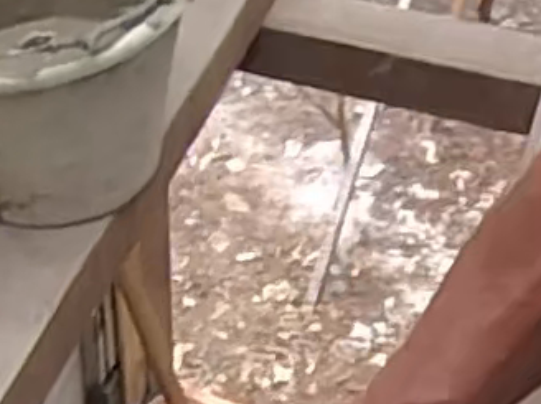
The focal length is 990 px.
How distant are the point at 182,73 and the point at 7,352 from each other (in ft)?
1.394

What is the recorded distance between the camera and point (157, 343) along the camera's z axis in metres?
2.135

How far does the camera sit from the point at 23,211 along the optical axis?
0.801 m

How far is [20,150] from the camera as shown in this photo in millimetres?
736

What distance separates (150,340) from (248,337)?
2.683 ft

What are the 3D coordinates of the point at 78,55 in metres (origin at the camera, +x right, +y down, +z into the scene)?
(-0.130, -0.100, 0.661)

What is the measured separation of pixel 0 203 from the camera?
795 mm

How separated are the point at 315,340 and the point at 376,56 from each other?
1811 millimetres

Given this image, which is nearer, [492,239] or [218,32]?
[492,239]

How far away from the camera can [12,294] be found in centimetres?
77.4

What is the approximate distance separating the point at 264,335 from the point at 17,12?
210.6 cm

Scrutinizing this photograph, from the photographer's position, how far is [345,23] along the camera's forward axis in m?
1.211

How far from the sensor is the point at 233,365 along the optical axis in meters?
2.825

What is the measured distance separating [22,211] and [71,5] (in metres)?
0.217

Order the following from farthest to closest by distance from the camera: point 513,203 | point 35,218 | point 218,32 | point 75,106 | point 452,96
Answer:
point 452,96
point 218,32
point 35,218
point 75,106
point 513,203

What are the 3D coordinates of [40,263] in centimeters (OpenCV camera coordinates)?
(-18.8, 5.0, 79.6)

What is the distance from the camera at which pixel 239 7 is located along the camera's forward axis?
3.649 feet

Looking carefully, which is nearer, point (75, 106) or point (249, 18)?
point (75, 106)

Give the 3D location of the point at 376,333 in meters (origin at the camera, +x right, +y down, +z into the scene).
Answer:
(0.312, 0.388, 2.936)

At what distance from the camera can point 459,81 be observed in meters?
1.189

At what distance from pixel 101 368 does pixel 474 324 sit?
207.4cm

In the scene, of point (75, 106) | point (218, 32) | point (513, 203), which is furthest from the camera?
point (218, 32)

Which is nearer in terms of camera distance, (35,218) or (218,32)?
(35,218)
